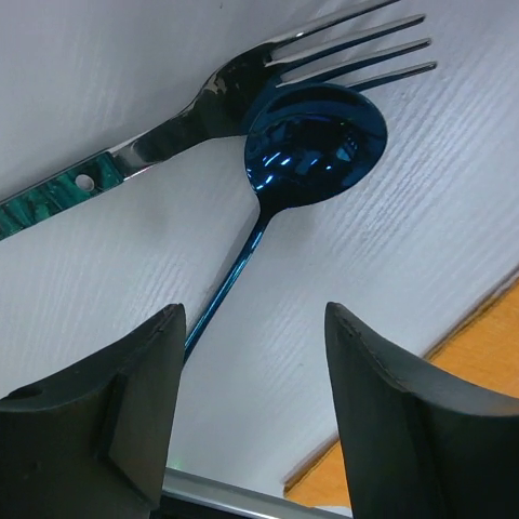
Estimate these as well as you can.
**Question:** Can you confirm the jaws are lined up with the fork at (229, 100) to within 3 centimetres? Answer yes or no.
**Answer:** No

